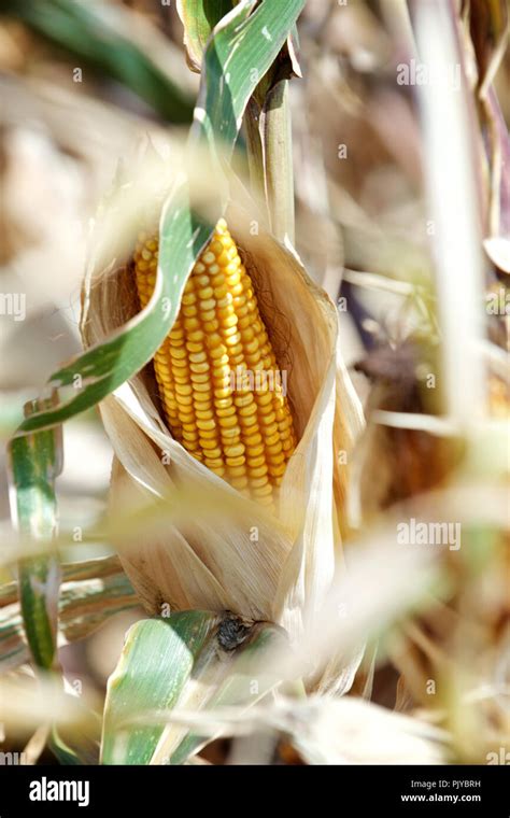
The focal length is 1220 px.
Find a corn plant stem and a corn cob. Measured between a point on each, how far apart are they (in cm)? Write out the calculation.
Corn plant stem: at (279, 159), depth ≈ 60.9 cm
Corn cob: at (222, 370), depth ≈ 58.9 cm
Difference in the image plane ≈ 10.9 cm
Depth difference = 60.9 − 58.9 = 2.0 cm
Straight-line distance = √(difference in the image plane² + depth difference²) = √(10.9² + 2.0²) = 11.1 cm
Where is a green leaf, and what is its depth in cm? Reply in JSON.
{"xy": [38, 526], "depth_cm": 56.7}
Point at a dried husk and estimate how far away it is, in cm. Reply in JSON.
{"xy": [308, 478], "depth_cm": 58.7}
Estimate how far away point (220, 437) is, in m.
0.610
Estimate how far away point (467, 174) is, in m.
0.633
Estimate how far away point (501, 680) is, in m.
0.584
